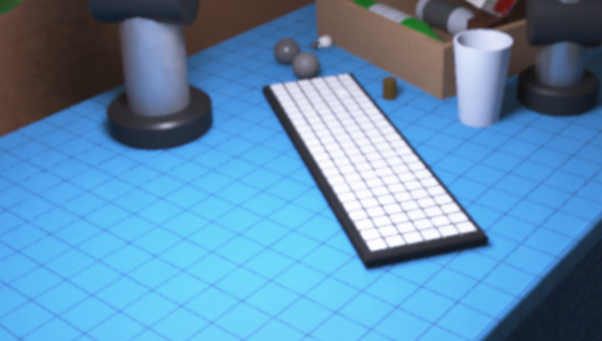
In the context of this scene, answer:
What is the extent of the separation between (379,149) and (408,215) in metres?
0.15

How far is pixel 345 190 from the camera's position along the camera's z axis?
1.01m

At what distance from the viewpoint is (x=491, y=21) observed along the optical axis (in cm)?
133.4

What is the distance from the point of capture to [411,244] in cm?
92.3

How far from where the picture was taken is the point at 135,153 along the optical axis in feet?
3.74

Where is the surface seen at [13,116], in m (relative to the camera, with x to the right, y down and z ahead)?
(-0.443, -0.083, 1.446)

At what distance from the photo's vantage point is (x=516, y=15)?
1.50 meters

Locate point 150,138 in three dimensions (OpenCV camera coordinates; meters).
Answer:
(-0.182, -0.039, 1.134)

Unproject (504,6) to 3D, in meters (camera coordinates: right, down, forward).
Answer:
(0.298, -0.239, 1.345)

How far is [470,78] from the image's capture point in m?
1.13

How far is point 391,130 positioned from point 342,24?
31.1 centimetres

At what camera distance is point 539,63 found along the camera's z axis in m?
1.19

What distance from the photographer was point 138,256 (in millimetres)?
948

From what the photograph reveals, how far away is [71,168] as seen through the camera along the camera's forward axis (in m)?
1.11
